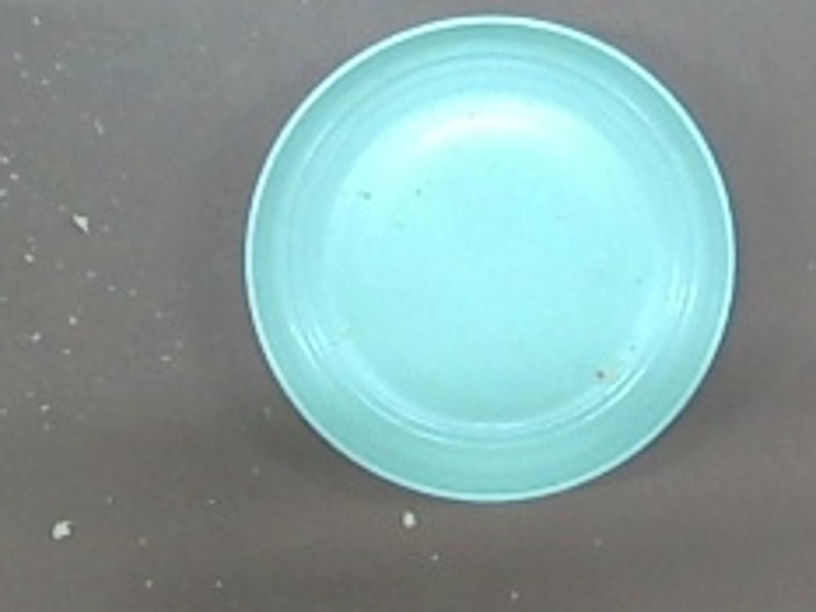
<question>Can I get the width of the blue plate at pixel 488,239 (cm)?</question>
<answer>19.8 centimeters</answer>
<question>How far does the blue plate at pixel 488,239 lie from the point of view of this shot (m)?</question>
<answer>0.567 meters</answer>
